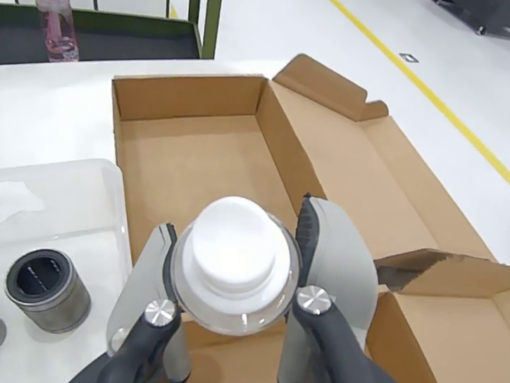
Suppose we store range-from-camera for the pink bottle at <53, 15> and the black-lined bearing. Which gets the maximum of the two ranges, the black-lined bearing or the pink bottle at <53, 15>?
The pink bottle.

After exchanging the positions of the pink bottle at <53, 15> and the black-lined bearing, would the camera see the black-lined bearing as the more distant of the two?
Yes.

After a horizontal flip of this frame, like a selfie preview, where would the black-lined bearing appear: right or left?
Right.

